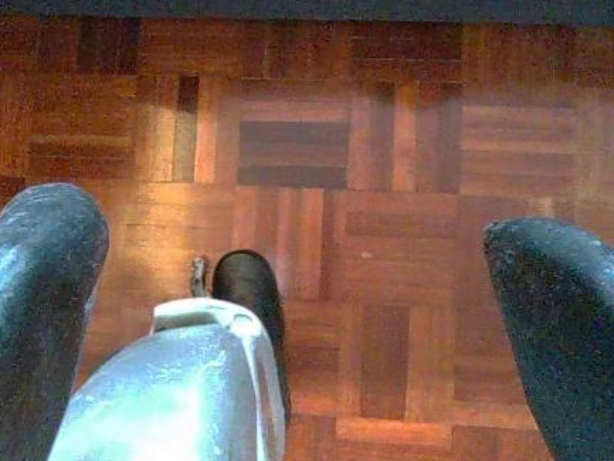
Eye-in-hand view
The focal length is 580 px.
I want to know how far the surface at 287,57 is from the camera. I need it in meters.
Roughly 0.674 meters.
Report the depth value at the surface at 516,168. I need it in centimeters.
67.8 centimeters from the camera.
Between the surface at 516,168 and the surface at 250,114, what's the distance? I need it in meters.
roughly 0.319 meters
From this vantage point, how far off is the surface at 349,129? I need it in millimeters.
The depth is 676 millimeters.
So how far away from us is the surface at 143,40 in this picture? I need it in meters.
The depth is 0.673 meters.
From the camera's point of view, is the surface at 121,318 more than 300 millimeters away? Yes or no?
yes
